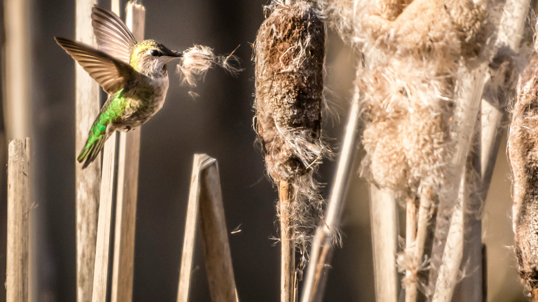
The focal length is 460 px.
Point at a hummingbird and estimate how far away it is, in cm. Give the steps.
Pixel: (120, 77)
Edges: (95, 159), (121, 20)
Size in the image = sqrt((121 - 95)^2 + (159 - 20)^2) = 141 px
True size ≈ 8.0 cm
Distance from the camera = focal length * true size / size in the image = 460 * 8.0 / 141 = 26.1 cm
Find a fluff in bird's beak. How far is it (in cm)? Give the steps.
Pixel: (201, 63)
Edges: (177, 65), (237, 59)
Size in the image = sqrt((237 - 177)^2 + (65 - 59)^2) = 60 px
True size ≈ 3.7 cm
Distance from the camera = focal length * true size / size in the image = 460 * 3.7 / 60 = 28.4 cm
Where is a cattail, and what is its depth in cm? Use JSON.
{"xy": [291, 104], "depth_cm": 21.7}
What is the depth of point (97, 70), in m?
0.25
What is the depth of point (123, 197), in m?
0.28
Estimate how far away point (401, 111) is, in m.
0.22
